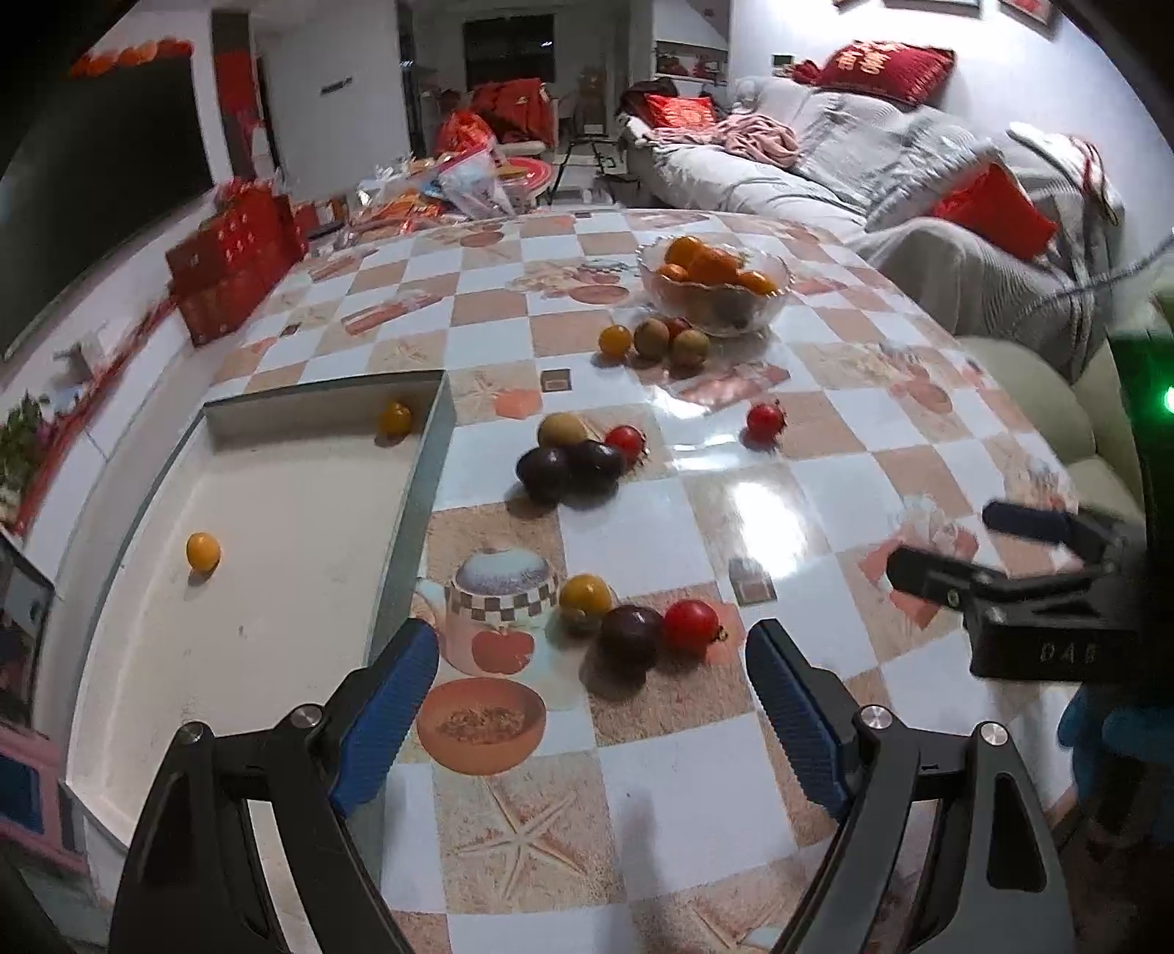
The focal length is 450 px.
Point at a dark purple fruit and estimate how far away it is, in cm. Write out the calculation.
Pixel: (544, 472)
Edge pixels: (543, 447), (543, 503)
Size in pixels = 503 - 447 = 56 px
Real size ≈ 2.7 cm
Distance from the camera = focal length · real size / size in pixels = 450 · 2.7 / 56 = 21.7 cm
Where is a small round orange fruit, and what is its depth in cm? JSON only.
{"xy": [210, 558], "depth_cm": 18.5}
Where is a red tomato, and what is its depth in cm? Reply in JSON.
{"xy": [690, 621], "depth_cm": 17.0}
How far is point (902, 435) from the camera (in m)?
0.261
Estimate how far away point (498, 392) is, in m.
0.285
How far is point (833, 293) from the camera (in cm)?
39.8
